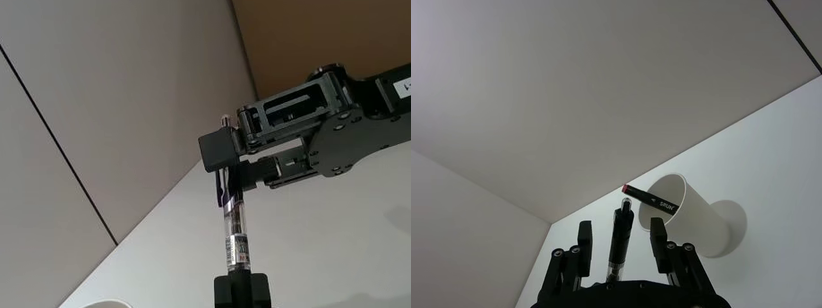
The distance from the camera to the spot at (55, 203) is 49.7 centimetres.
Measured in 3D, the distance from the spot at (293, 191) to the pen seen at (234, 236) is 40.1 centimetres.
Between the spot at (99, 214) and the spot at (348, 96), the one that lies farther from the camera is the spot at (99, 214).
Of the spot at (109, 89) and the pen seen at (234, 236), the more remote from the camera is the spot at (109, 89).
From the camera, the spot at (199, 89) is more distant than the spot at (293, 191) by 22.2 centimetres.
